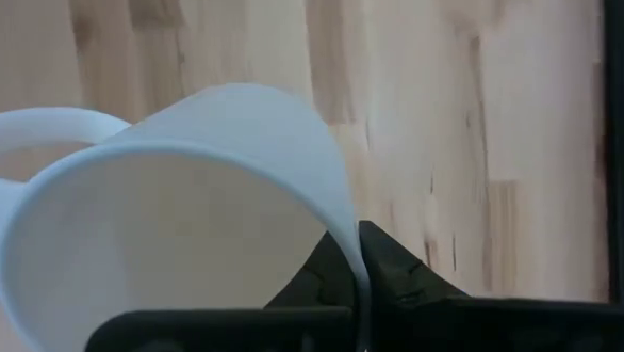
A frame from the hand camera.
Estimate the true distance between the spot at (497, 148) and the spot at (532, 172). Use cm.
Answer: 3.5
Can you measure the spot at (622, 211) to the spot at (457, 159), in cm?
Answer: 13.6
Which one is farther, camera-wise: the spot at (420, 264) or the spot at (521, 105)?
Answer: spot at (521, 105)
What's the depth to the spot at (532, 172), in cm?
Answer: 27.3
